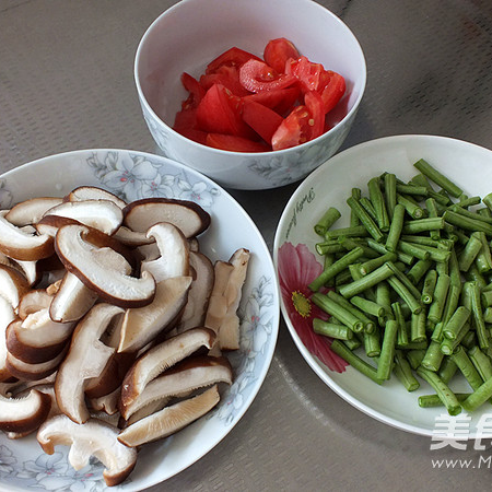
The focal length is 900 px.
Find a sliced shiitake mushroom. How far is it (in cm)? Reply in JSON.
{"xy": [84, 361], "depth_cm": 42.6}
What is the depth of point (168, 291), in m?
0.439
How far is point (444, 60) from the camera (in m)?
0.601
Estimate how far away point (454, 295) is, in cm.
47.4
